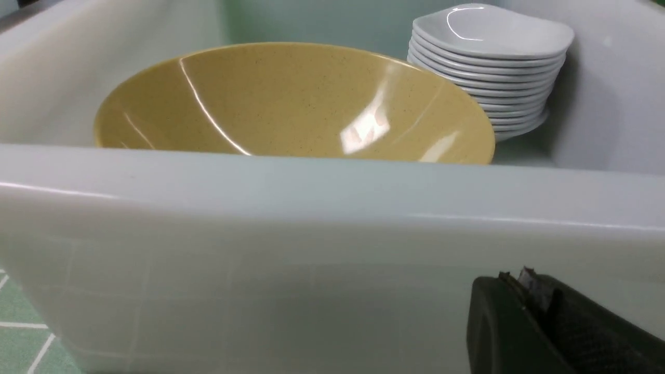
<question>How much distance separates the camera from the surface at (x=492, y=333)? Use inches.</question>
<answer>3.8</answer>
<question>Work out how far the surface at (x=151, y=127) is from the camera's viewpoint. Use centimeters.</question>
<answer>28.8</answer>
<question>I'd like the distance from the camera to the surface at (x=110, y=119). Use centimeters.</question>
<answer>25.6</answer>
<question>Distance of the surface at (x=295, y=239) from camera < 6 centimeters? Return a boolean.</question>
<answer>False</answer>
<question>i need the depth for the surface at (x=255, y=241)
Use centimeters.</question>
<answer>14.0</answer>
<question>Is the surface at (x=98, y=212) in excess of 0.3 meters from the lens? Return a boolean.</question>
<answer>False</answer>
